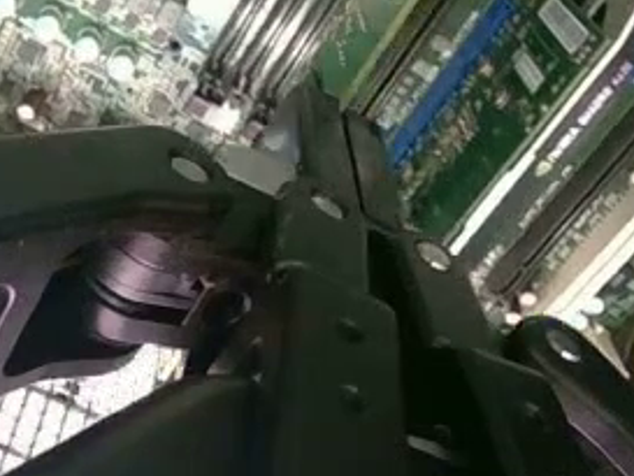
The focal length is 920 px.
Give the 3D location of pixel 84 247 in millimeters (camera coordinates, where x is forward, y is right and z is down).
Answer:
(111, -28, 1)

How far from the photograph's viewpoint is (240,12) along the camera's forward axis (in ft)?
0.943

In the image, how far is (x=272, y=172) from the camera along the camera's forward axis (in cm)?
14.2

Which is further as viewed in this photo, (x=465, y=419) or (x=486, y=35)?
(x=486, y=35)

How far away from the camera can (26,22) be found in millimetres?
289

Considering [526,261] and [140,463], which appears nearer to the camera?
[140,463]

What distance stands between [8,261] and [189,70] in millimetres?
216

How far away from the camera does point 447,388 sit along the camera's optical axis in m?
0.105

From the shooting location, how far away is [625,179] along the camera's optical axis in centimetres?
32.4

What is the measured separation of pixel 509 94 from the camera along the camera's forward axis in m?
0.256

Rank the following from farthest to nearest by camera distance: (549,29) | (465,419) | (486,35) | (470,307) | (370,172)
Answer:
(486,35)
(549,29)
(370,172)
(470,307)
(465,419)

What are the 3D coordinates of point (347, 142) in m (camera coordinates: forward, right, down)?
(0.158, 0.005, -0.016)

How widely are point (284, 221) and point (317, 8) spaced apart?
0.180 metres

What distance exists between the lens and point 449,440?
0.102 meters

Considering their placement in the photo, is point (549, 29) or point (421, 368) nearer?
point (421, 368)

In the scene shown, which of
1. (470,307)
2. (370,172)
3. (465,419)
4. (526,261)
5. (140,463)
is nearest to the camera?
(140,463)

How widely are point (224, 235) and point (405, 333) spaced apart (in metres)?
0.027

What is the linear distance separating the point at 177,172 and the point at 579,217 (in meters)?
0.241

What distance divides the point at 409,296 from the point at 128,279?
37mm

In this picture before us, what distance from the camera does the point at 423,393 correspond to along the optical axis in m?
0.110

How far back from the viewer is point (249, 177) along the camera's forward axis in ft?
0.444

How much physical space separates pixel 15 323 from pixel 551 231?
0.255 m

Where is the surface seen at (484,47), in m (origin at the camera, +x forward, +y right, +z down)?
(0.285, 0.051, -0.059)
